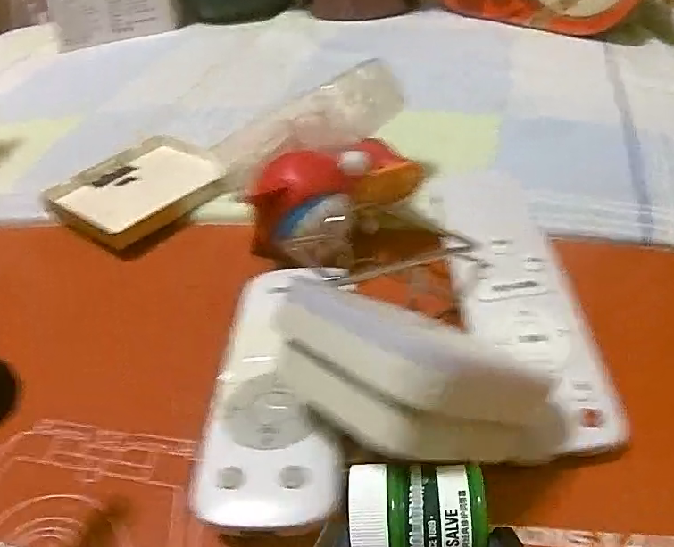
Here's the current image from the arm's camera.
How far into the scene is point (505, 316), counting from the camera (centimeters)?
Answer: 22.4 centimeters
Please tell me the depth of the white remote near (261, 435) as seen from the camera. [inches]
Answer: 7.6 inches
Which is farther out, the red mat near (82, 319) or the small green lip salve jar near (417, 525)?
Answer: The red mat
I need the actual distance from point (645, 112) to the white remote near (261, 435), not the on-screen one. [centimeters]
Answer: 32.5 centimeters
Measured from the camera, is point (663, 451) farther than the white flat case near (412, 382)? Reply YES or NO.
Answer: YES
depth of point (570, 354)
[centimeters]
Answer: 20.8 centimeters
